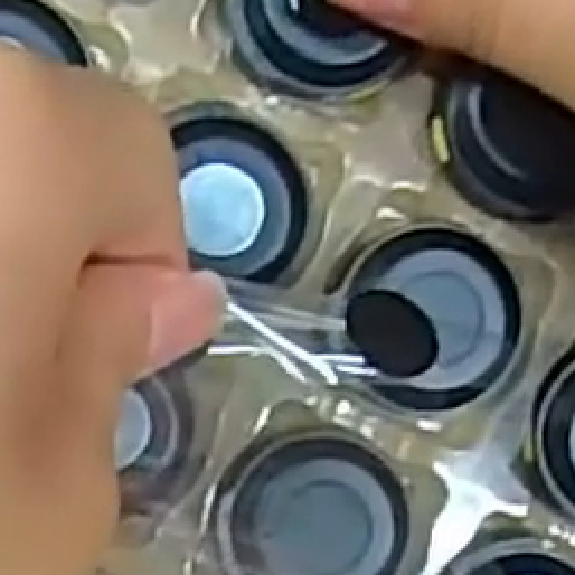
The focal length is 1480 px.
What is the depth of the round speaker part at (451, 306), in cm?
22.5
